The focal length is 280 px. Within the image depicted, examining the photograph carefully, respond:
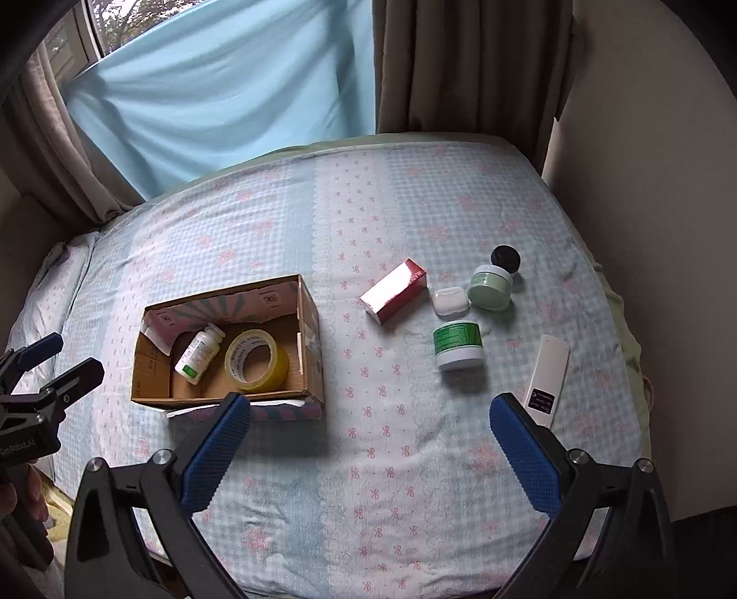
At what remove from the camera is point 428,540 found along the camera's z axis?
29.4 centimetres

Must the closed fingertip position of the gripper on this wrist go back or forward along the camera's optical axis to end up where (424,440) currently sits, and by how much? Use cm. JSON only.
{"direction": "forward", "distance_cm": 23.7}

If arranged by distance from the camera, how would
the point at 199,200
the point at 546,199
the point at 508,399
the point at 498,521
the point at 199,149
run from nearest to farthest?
the point at 508,399
the point at 498,521
the point at 546,199
the point at 199,200
the point at 199,149

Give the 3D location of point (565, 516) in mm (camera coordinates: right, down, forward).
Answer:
(49, 51, 44)

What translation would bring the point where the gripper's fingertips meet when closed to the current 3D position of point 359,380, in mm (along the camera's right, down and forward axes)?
(-13, 67, 288)

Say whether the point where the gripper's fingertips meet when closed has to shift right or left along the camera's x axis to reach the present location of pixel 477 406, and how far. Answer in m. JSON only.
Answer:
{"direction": "right", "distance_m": 0.158}

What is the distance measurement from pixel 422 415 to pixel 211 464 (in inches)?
13.63

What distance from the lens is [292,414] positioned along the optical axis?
14.63 inches

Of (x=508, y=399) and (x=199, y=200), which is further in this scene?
(x=199, y=200)

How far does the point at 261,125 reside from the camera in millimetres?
812

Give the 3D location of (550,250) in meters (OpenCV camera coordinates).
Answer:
(0.362, -0.119, 0.476)

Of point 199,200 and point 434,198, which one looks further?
point 199,200

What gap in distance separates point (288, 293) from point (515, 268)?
1.219 ft

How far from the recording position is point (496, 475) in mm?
325

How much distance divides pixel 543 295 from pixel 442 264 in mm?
194

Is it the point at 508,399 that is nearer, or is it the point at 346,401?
the point at 508,399

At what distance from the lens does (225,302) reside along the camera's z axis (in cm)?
42.2

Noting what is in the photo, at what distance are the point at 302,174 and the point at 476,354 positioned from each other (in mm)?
596

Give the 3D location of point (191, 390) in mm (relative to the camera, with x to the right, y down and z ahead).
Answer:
(-315, 141, 426)

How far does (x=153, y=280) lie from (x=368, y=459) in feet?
2.134

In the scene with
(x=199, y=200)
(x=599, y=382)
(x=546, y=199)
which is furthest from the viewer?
(x=199, y=200)

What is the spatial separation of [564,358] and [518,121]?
2.400 feet

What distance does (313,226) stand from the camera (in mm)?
571

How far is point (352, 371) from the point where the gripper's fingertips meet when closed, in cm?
30.2

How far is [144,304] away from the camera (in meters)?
0.542

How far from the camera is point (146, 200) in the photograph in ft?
3.010

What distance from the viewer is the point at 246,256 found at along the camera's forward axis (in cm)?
55.9
